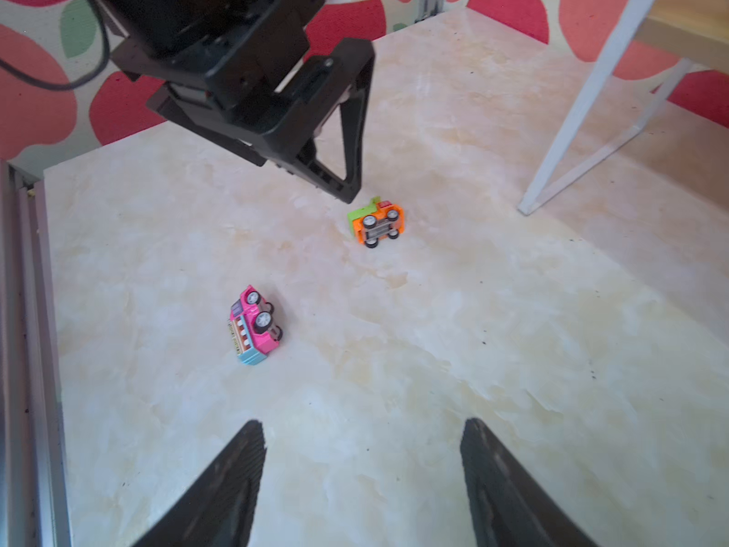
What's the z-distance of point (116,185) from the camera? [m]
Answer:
0.355 m
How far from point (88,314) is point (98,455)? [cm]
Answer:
11.8 cm
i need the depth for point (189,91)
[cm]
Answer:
12.0 cm
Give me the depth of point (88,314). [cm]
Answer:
27.5 cm
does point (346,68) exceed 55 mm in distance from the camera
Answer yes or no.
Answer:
yes
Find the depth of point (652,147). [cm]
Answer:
34.6 cm
